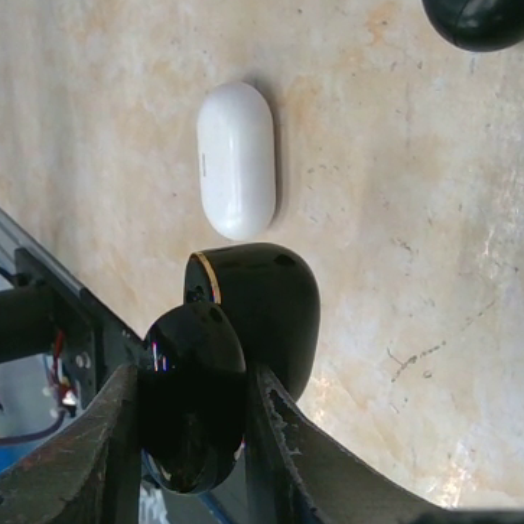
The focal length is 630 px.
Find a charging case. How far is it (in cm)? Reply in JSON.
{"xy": [234, 114], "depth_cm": 25.7}
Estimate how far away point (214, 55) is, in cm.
29.3
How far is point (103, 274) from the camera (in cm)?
46.7
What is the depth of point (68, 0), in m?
0.420
